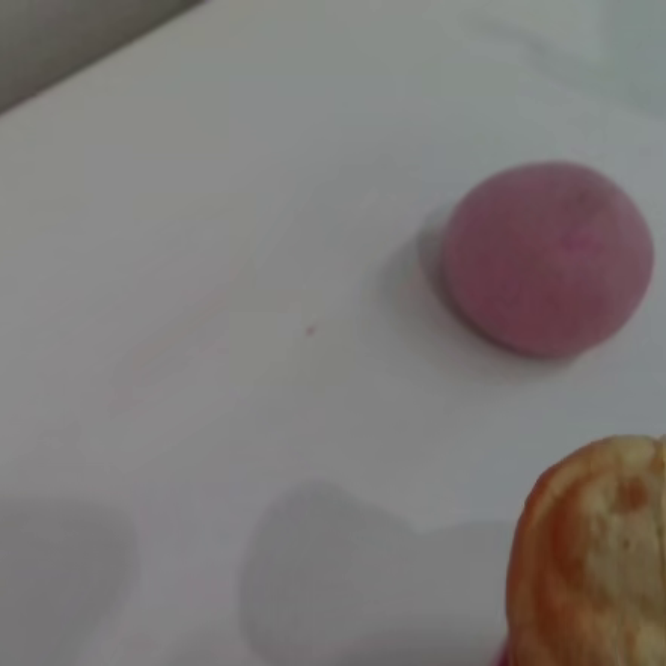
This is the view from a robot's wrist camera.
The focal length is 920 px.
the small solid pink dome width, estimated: 65mm
